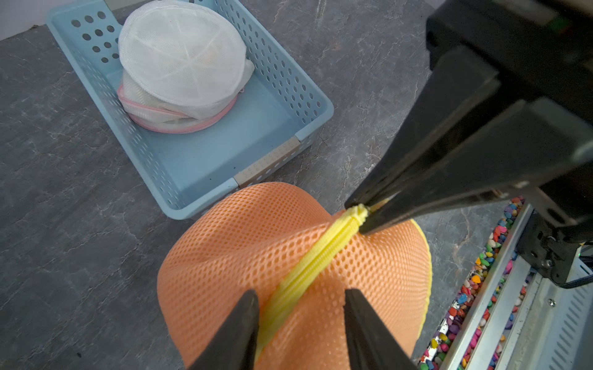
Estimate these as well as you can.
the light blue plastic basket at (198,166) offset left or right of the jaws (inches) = 5.4 to the left
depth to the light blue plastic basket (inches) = 11.3
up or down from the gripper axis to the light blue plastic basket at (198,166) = down
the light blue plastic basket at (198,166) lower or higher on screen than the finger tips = higher
